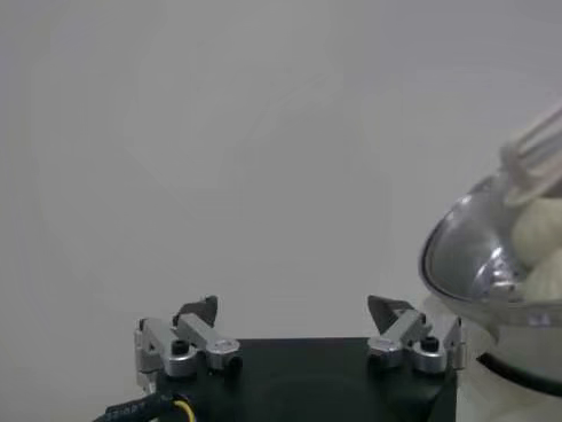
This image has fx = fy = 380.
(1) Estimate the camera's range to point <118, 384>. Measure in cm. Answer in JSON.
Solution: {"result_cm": 63.8}
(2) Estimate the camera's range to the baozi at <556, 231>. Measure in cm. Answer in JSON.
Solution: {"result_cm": 33.6}
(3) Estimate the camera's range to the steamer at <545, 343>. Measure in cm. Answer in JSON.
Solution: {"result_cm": 23.0}
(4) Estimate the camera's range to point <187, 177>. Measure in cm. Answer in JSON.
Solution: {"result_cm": 61.9}
